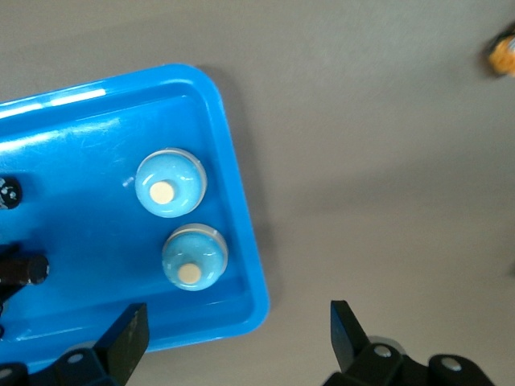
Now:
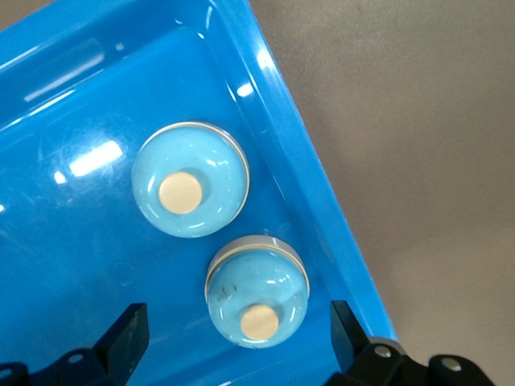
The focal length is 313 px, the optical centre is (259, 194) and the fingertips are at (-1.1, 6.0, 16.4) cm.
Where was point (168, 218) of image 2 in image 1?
[151, 204]
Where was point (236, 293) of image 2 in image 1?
[180, 254]
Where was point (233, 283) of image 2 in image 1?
[180, 249]
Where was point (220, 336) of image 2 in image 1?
[166, 277]
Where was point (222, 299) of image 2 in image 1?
[171, 256]
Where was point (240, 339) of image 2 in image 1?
[176, 281]
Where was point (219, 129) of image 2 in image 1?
[193, 158]
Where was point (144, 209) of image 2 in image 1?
[139, 195]
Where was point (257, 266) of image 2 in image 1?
[197, 242]
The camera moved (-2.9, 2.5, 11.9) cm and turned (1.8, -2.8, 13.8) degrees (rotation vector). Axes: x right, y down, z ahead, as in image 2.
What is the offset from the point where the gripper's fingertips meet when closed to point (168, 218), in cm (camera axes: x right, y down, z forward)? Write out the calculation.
Same point in image 1: (151, 204)
Lens distortion: small
Corrected for the turn = (151, 204) rotated by (-1.8, 2.8, -13.8) degrees = (174, 237)
Parallax in y = 237 - 218 = 19 px
Pixels from centre = 237 - 194 = 43 px
Depth = (focal length · move down - pixels from centre · move ahead) / parallax = (313 · 2.5 - 43 · 11.9) / 19 = (782.5 - 511.7) / 19 = 270.8 / 19 = 14.3 cm
Right of the camera = (x - centre x) · depth / focal length = (168 - 259) · 14.3 / 313 = -4.2 cm
Down from the camera = (y - centre y) · depth / focal length = (218 - 194) · 14.3 / 313 = 1.1 cm
Offset = (right, down, depth) - fingertips = (-4.2, 1.1, 14.3) - (-1.1, 6.0, 16.4) = (-3.1, -4.9, -2.1) cm
Would the fingertips close on that exact spot? no
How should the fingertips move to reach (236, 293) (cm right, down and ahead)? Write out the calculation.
Same point in image 1: (180, 254)
Lens distortion: small
Corrected for the turn = (180, 254) rotated by (-1.8, 2.8, -13.8) degrees = (213, 279)
Parallax in x = 213 - 236 = -23 px
Pixels from centre = 213 - 259 = -46 px
Depth = (focal length · move right - pixels from centre · move ahead) / parallax = (313 · (-2.9) - (-46) · 11.9) / (-23) = (-907.7 - (-547.4)) / (-23) = -360.3 / (-23) = 15.7 cm
Right of the camera = (x - centre x) · depth / focal length = (236 - 259) · 15.7 / 313 = -1.2 cm
Down from the camera = (y - centre y) · depth / focal length = (293 - 194) · 15.7 / 313 = 5.0 cm
Offset = (right, down, depth) - fingertips = (-1.2, 5.0, 15.7) - (-1.1, 6.0, 16.4) = (-0.1, -1.0, -0.7) cm
Would the fingertips close on that exact spot? maybe
